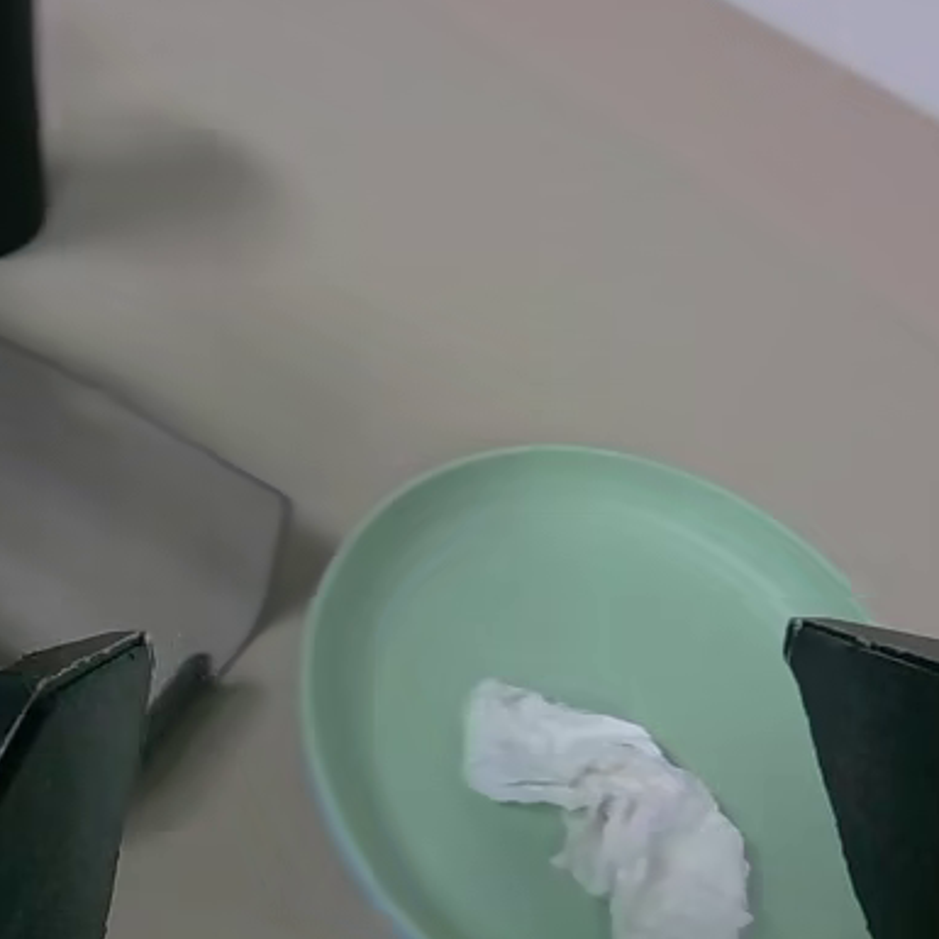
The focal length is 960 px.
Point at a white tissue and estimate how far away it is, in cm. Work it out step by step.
Position in the image: (652, 845)
Opposite edges: (565, 866), (682, 771)
Size in pixels = sqrt((682 - 565)^2 + (866 - 771)^2) = 151 px
Physical size ≈ 4.3 cm
Distance from the camera = focal length * physical size / size in pixels = 960 * 4.3 / 151 = 27.3 cm
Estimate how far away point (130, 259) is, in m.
0.381
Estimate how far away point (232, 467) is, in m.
0.318
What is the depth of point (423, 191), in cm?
43.2
